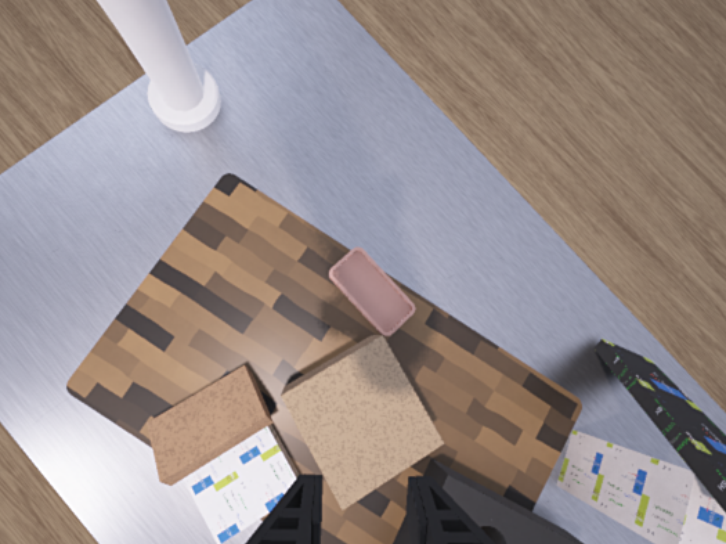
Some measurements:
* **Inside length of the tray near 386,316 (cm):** 10.6
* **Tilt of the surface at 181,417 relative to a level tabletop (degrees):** 33
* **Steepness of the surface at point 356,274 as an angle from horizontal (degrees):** 0
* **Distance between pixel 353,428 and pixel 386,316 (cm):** 15.2
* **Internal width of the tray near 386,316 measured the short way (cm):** 4.8
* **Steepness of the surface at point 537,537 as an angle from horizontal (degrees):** 0
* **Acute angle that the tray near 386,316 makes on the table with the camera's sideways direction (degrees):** 47
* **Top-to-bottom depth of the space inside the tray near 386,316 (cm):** 0.8
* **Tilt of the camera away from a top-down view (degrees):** 12
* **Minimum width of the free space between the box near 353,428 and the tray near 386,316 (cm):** 1.0
